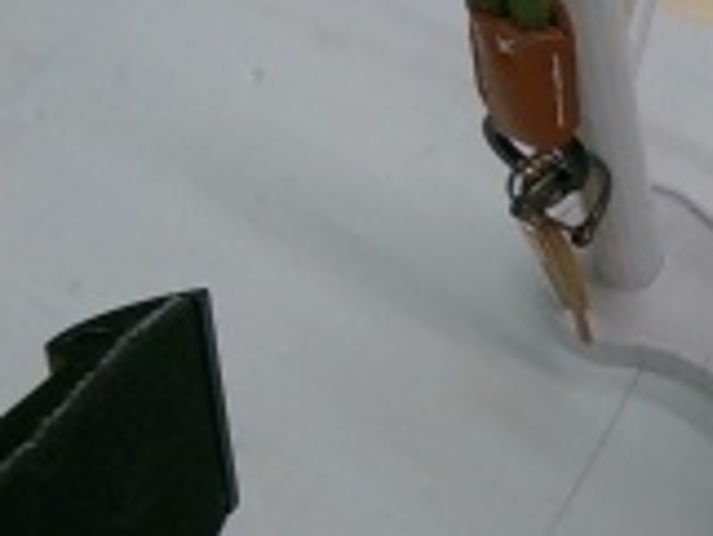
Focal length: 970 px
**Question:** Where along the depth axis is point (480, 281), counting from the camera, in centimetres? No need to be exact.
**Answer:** Its depth is about 31 cm.

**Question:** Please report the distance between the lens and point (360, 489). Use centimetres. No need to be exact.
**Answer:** Around 29 cm.

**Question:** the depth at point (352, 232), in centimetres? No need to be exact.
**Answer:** Maybe 34 cm.

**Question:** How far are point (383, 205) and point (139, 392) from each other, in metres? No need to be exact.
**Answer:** My estimate is 0.26 m.

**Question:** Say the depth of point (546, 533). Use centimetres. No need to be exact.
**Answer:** Somewhere near 27 cm.

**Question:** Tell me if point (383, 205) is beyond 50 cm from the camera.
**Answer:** No

